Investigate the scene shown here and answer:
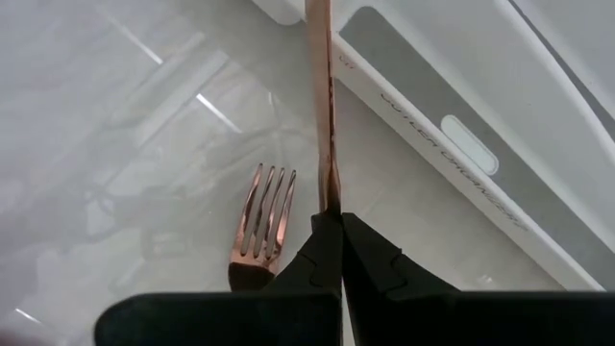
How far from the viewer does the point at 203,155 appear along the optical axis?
14.6 cm

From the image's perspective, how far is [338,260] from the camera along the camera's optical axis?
7.1cm

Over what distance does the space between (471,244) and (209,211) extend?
0.477 ft

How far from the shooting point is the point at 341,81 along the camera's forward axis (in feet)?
0.493

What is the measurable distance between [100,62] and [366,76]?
4.65 inches

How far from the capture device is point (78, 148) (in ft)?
0.440

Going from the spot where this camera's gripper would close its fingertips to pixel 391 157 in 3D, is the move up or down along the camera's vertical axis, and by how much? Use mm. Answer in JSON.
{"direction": "up", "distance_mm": 29}

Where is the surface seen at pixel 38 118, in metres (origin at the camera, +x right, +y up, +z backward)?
(-0.115, 0.024, -0.130)

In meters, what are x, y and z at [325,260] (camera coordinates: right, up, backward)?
(0.003, -0.019, -0.071)

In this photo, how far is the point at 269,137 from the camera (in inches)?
5.96

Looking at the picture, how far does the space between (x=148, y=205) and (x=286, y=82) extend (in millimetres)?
87

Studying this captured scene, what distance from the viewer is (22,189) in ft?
0.429

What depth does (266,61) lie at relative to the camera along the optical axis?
148mm

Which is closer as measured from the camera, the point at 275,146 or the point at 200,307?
the point at 200,307

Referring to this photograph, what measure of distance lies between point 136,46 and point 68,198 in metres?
0.073

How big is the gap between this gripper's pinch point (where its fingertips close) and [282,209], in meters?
0.047

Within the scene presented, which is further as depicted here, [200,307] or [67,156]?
[67,156]

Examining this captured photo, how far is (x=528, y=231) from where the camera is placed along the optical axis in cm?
18.1

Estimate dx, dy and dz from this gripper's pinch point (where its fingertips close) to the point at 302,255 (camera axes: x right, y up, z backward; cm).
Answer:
(-1.2, 0.0, 3.5)

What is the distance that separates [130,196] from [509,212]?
0.658 feet

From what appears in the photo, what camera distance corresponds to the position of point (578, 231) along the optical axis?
0.617 ft

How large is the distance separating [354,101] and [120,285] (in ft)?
0.466

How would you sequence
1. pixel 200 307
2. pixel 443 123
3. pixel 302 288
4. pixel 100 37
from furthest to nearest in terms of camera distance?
pixel 443 123 → pixel 100 37 → pixel 302 288 → pixel 200 307

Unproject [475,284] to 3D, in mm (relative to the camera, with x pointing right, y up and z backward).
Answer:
(97, -63, -181)

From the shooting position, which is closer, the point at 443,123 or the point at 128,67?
the point at 128,67

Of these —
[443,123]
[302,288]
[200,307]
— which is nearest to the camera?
[200,307]

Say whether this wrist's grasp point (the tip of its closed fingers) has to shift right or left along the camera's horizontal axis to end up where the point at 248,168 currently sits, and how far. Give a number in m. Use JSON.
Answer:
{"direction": "left", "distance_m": 0.040}
